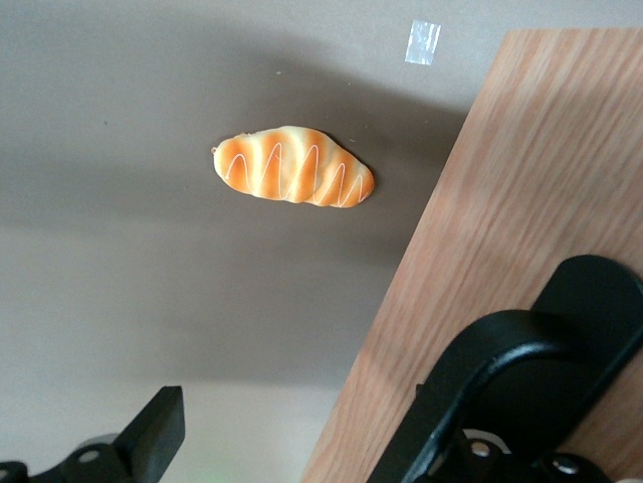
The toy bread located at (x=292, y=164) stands four centimetres high.
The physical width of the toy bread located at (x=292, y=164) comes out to six centimetres.
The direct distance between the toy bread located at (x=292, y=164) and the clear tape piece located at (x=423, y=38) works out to fifteen centimetres.
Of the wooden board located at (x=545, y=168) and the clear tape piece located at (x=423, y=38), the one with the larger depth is the clear tape piece.
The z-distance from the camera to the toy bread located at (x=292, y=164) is thirty centimetres.
